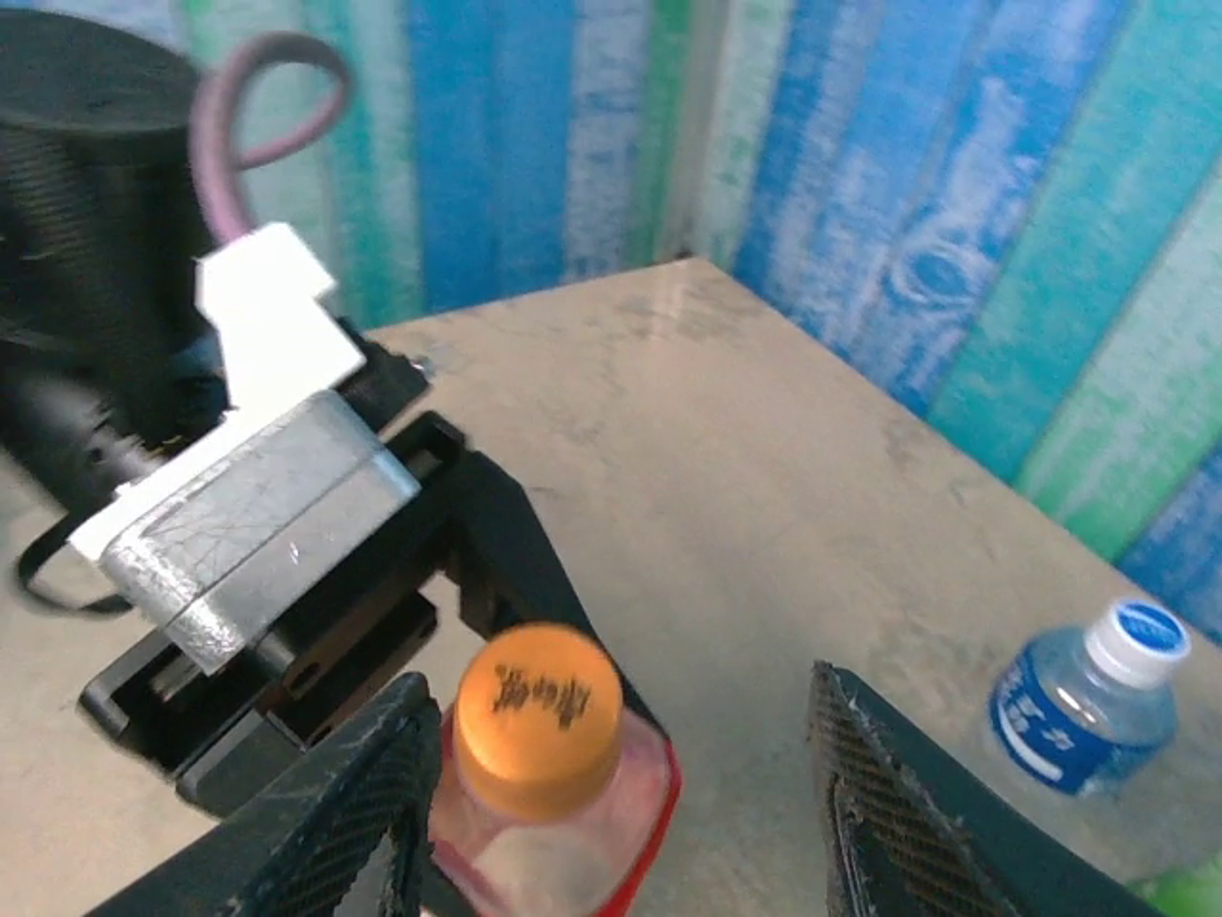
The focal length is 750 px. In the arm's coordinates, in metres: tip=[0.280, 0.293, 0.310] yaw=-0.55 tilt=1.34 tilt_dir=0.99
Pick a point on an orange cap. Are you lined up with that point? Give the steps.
Orange cap: pixel (537, 721)
Where the gripper would land if lowered straight down: (582, 906)
Gap right in the image ≈ -0.011 m
Gap up in the image ≈ 0.014 m
Image right, in the arm's axes = (cos(yaw), sin(yaw)) = (cos(-0.55), sin(-0.55)) = (0.853, -0.523)
Image up, in the arm's axes = (-sin(yaw), cos(yaw)) = (0.523, 0.853)
Move = gap right × image right + gap up × image up = -0.011 × (0.853, -0.523) + 0.014 × (0.523, 0.853) = (-0.002, 0.018) m
New position = tip + move = (0.280, 0.293) + (-0.002, 0.018) = (0.278, 0.311) m
Length of the move = √((-0.002)² + 0.018²) = 0.018 m
Lined up (within 0.02 m)? 0.018 < 0.02, so yes
